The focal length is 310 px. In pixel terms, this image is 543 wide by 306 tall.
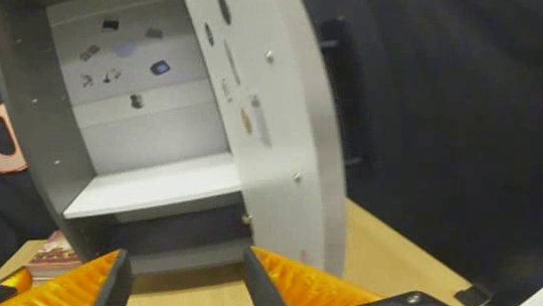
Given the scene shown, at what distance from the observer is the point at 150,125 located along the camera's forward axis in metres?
0.865

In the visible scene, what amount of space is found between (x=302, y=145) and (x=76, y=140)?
78.2cm

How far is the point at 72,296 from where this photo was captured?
0.085 metres

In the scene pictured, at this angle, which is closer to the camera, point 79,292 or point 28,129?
point 79,292

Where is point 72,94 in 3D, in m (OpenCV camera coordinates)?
(-0.565, -0.199, 0.733)

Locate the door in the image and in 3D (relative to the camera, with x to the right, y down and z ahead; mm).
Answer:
[261, 63], at (-4, -72, 213)

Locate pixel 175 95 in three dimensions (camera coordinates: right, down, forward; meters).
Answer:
(-0.283, -0.199, 0.870)

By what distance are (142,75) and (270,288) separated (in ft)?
2.836

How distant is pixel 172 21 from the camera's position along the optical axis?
81.3 cm

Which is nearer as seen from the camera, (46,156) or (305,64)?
(305,64)

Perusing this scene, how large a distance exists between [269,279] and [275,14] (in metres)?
0.152

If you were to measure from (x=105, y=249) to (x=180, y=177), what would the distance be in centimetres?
33.3

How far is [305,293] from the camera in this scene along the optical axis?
0.108 m

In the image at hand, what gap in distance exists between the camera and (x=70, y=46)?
0.684 meters

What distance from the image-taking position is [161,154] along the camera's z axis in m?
0.900

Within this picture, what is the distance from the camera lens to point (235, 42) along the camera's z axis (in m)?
0.260

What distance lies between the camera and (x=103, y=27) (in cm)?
72.4

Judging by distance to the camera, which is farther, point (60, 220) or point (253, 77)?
point (60, 220)
